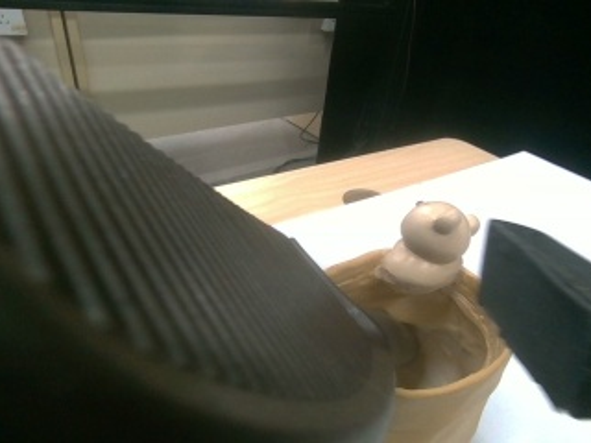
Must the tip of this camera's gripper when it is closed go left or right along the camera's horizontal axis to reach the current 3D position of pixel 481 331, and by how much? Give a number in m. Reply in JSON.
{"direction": "right", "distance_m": 0.061}

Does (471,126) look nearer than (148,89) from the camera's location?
Yes

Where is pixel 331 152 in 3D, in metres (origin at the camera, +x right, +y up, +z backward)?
(0.129, 0.246, -1.427)

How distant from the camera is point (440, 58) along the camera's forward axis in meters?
1.246

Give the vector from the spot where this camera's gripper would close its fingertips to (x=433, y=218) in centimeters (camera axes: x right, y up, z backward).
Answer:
(4.0, 0.9, -3.5)

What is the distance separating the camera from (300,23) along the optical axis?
4.883 feet

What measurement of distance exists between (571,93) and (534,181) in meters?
0.671

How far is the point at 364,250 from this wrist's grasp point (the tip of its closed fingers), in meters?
0.185

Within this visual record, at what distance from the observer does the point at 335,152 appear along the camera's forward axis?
1.430 m

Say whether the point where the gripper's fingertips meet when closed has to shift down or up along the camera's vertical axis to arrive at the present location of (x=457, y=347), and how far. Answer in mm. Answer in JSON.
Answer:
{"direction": "down", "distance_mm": 48}

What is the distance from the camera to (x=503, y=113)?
3.536ft

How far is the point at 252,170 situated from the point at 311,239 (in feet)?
4.777

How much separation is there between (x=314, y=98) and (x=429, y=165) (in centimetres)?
133.8

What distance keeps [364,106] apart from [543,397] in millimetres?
1233

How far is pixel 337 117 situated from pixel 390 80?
0.207 metres

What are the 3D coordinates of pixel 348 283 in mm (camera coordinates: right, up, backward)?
(21, -25, -160)

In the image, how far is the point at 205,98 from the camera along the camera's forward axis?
142.7 cm

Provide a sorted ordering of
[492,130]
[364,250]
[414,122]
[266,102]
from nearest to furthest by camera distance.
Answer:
[364,250]
[492,130]
[414,122]
[266,102]

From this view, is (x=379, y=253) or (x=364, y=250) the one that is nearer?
(x=379, y=253)

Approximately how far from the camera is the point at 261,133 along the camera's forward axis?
189.7cm

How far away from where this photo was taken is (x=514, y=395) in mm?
205

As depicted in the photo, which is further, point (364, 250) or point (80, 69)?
point (80, 69)

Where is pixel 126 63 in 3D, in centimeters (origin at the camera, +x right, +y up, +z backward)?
(-51.0, 47.7, -121.4)

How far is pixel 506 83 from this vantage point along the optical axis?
1.060 meters

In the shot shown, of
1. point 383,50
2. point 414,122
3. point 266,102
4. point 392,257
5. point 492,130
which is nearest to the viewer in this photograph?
point 392,257

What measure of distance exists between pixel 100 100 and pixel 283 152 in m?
0.837

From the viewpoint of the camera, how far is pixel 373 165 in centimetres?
46.7
